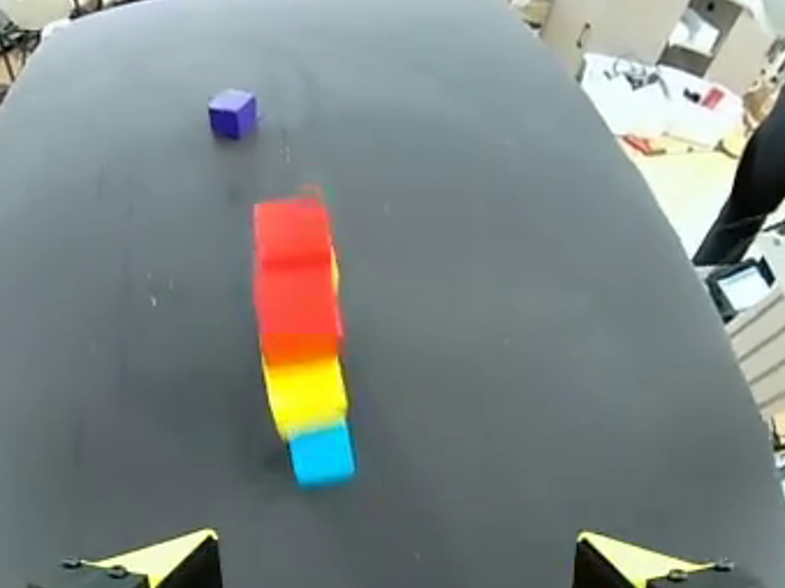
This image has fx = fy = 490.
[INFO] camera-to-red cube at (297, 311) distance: 17.6cm
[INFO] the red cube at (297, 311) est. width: 2.9cm
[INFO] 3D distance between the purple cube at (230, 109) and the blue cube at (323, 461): 29.3cm
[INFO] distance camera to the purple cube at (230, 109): 34.5cm
